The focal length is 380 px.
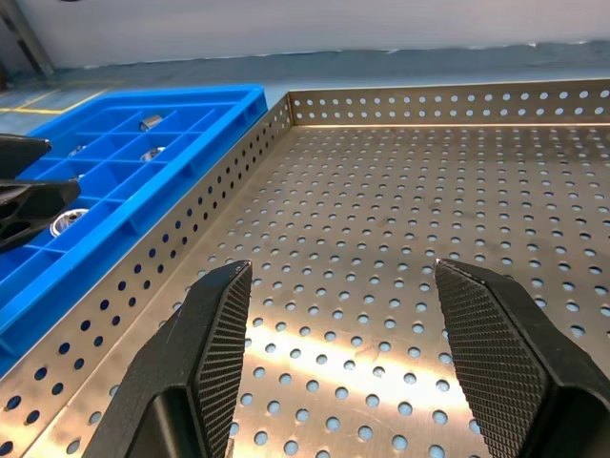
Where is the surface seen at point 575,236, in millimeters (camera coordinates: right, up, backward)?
(207, -4, -280)

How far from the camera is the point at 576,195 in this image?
31.8cm

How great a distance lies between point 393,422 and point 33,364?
0.209 m

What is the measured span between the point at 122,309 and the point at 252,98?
0.960ft

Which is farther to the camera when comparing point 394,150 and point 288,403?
point 394,150

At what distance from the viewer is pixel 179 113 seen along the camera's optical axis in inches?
21.79

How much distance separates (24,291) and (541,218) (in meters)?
0.379

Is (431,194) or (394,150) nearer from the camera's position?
(431,194)

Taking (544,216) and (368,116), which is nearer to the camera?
(544,216)

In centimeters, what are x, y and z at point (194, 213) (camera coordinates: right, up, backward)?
(-9.7, 1.6, -34.9)

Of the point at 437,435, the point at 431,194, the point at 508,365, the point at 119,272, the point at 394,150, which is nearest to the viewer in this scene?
the point at 508,365

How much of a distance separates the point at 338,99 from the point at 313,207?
0.195 m

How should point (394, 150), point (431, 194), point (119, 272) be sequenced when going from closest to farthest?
point (119, 272) < point (431, 194) < point (394, 150)

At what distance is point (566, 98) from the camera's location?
398 mm

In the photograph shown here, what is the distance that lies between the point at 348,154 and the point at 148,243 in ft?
0.823

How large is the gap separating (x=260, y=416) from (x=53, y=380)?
134 millimetres

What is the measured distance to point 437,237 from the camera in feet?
1.000

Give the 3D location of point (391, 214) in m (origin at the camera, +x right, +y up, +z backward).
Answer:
(0.082, 0.014, -0.339)

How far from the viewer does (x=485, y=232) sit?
300 millimetres

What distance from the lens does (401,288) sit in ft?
0.879

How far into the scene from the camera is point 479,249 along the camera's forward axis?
286mm

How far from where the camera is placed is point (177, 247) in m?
0.329

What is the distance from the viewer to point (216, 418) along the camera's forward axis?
2.72 inches
